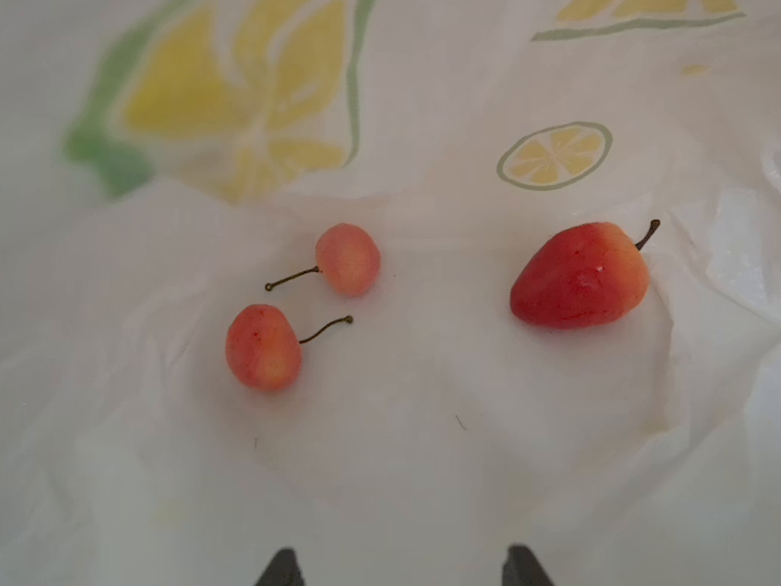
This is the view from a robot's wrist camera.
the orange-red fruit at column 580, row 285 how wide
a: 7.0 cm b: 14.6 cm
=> a
